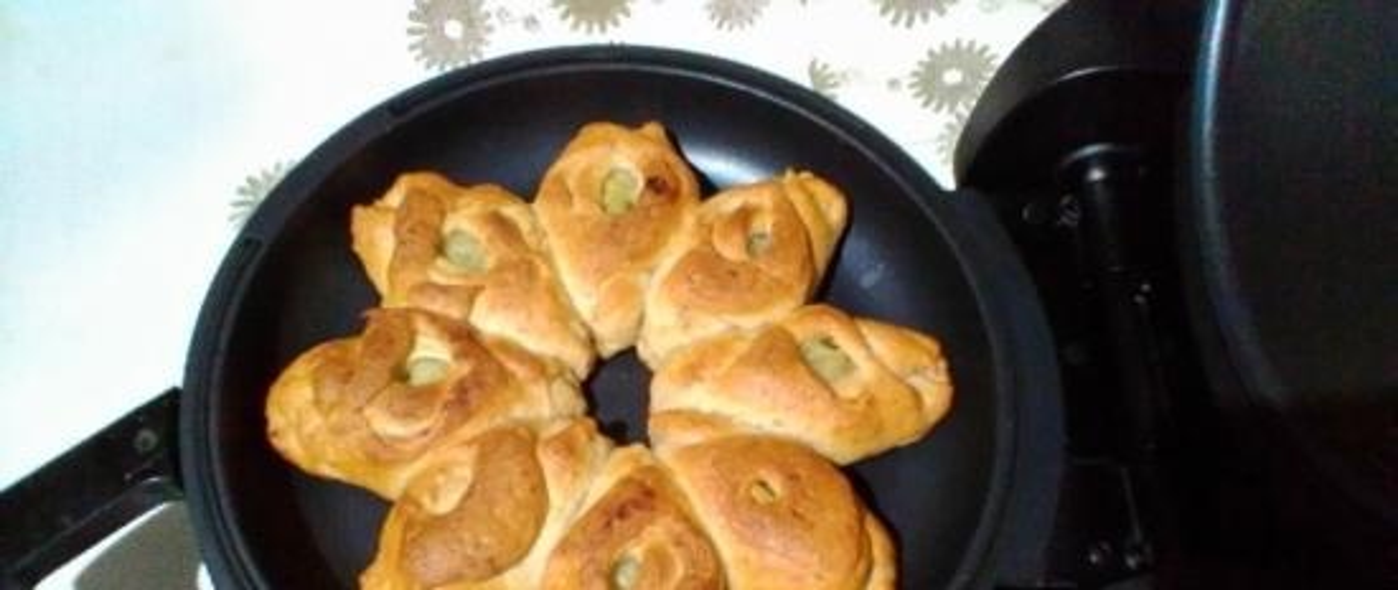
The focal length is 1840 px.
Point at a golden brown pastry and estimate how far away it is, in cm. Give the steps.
Pixel: (405, 397)
Edge pixels: (268, 423), (565, 370)
Span in pixels = sqrt((565 - 268)^2 + (423 - 370)^2) = 302 px
Actual span: about 10.0 cm
Depth = focal length * actual span / span in pixels = 1840 * 10.0 / 302 = 60.9 cm
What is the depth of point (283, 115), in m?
0.744
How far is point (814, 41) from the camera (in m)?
0.764
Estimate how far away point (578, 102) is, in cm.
69.9
